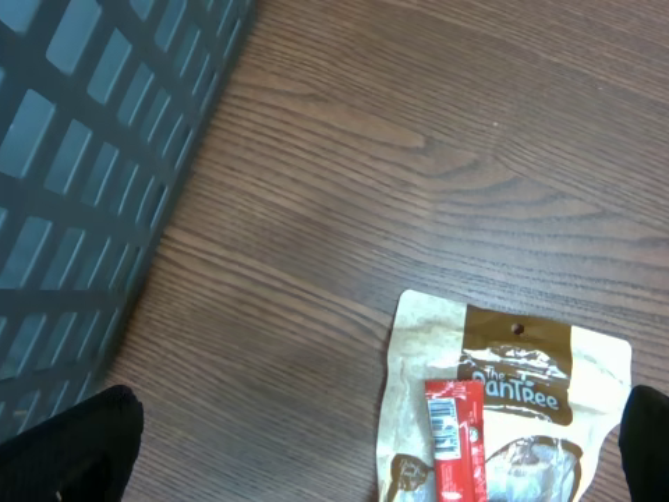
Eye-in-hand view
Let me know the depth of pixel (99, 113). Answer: 18.5 cm
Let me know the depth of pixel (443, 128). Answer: 30.7 cm
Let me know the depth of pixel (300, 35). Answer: 32.1 cm
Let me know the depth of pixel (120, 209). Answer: 23.1 cm
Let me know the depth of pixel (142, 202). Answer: 25.3 cm
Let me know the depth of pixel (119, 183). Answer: 21.9 cm
